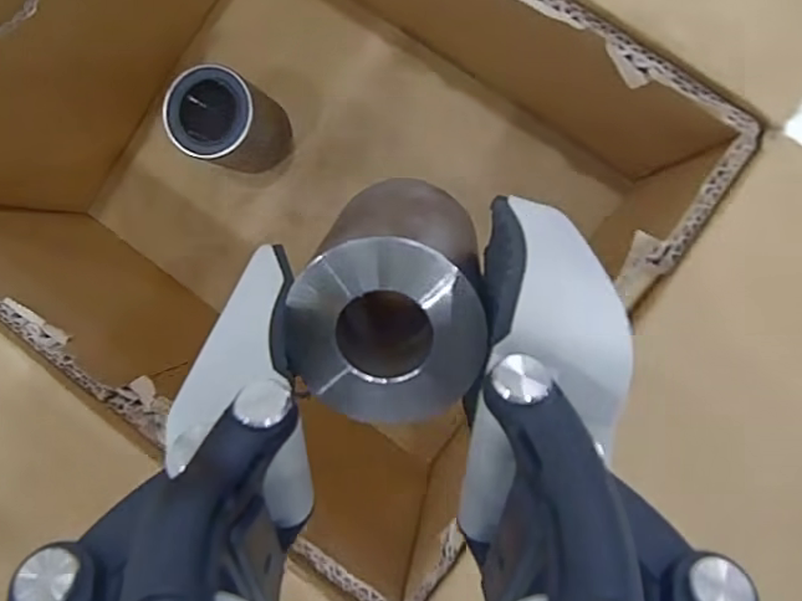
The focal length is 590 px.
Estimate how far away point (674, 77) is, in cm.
20.7
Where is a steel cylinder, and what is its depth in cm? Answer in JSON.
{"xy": [389, 332], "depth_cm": 11.0}
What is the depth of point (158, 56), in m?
0.370
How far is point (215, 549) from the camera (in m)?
0.074
